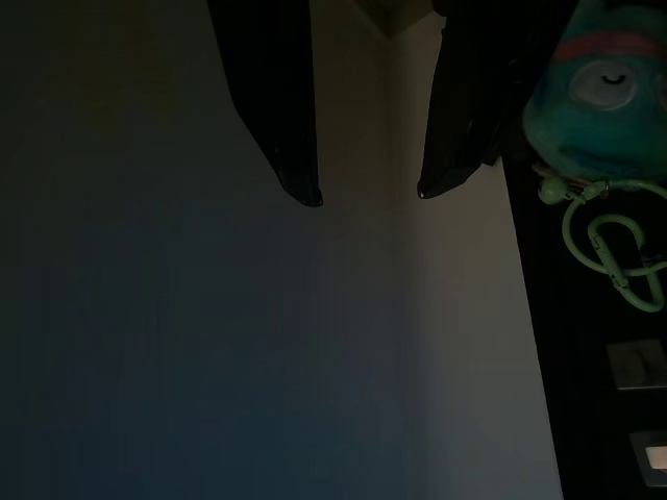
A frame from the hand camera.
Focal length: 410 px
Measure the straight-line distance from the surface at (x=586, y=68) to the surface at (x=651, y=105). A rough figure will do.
31 mm

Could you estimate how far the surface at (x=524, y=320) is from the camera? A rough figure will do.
574 mm

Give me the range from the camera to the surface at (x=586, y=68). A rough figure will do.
182 mm

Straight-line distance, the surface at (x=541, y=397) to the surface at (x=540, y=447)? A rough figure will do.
61 mm

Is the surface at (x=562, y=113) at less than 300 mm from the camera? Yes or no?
yes

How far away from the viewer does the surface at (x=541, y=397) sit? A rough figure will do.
532 mm

